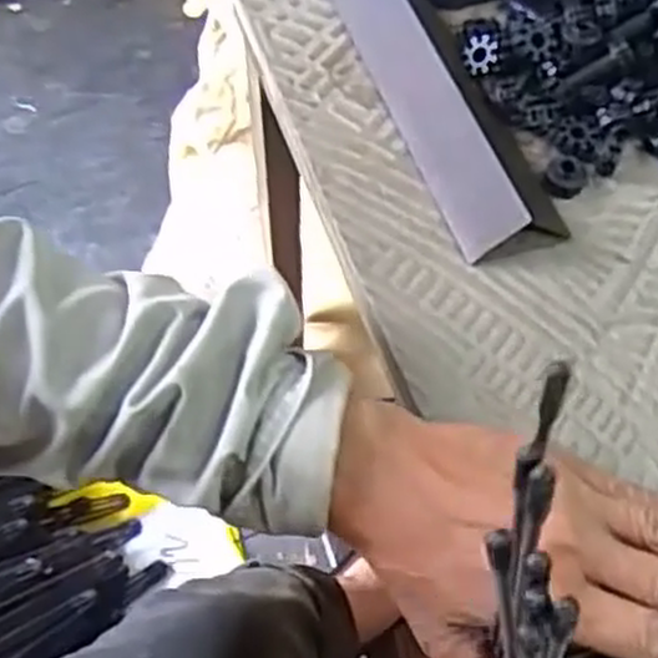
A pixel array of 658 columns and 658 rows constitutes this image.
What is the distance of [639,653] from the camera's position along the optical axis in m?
0.33

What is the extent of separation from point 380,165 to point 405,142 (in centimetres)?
1.8

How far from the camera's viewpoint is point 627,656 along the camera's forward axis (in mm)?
329

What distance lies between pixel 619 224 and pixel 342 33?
0.17 meters

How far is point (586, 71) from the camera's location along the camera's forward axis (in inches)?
18.21

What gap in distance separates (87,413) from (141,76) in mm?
1356

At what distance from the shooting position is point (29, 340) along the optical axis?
1.084ft

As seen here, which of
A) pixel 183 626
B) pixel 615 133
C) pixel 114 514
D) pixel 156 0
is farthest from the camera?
pixel 156 0

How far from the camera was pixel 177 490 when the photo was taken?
346 millimetres

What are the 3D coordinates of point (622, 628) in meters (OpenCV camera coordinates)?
(0.099, 0.101, 0.329)

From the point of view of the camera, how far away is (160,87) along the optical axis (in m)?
1.57

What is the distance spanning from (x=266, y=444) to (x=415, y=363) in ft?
0.32

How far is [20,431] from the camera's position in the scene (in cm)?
35.1

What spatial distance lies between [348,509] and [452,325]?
108mm

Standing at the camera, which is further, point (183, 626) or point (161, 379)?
point (183, 626)

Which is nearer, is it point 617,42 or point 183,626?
point 617,42

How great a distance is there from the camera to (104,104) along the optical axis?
1581 mm

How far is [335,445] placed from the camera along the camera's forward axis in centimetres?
34.2

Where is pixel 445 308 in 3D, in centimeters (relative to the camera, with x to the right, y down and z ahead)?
(5.1, -0.9, 41.7)

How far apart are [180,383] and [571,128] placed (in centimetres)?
23.7

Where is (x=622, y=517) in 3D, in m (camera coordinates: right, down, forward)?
(0.105, 0.067, 0.347)

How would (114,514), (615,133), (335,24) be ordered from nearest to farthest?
(615,133), (335,24), (114,514)
